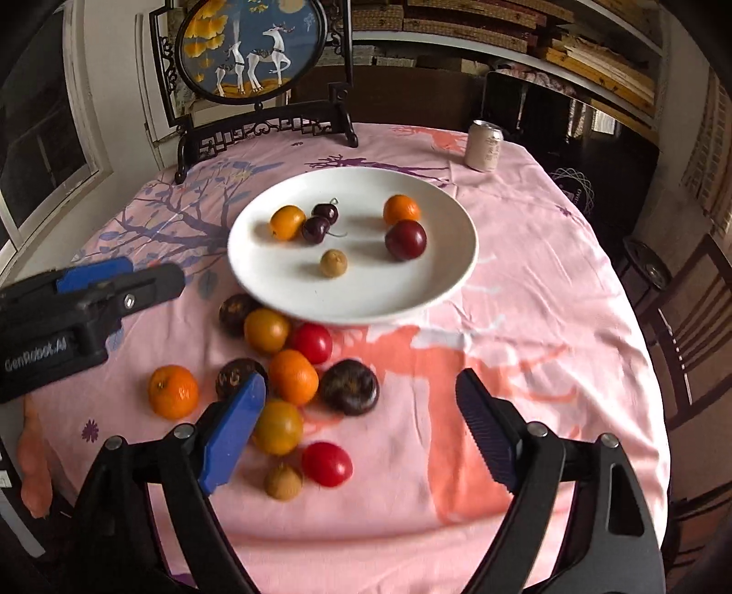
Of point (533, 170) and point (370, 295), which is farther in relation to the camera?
point (533, 170)

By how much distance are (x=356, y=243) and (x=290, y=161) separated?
0.901 ft

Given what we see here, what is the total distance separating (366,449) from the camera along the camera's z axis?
0.170 metres

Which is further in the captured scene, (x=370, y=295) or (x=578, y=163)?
(x=578, y=163)

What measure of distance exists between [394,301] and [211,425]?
187 millimetres

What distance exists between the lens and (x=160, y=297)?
107 mm

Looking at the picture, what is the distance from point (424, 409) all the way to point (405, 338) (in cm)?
6.1

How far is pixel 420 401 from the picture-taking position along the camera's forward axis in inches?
7.53

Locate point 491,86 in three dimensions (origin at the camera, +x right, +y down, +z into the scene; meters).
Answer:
(0.501, -0.826, 0.775)

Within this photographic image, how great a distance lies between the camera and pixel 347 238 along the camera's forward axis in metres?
0.299

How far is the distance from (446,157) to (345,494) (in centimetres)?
54.3

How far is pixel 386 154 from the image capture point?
47.6 cm

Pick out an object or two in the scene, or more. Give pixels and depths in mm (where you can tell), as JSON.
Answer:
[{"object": "drink can", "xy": [484, 145], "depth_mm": 406}, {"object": "dark red plum", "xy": [406, 240], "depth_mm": 254}, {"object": "white plate", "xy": [283, 283], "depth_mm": 256}, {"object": "framed deer screen", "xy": [247, 50]}, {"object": "longan", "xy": [332, 263], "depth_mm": 244}]

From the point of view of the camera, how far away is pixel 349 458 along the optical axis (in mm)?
152

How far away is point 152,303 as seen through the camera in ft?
0.337

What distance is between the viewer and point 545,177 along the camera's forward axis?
0.443 m

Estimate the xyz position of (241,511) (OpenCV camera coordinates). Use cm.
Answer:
(-8.0, 14.2, 13.4)

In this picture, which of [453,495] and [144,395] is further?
[144,395]
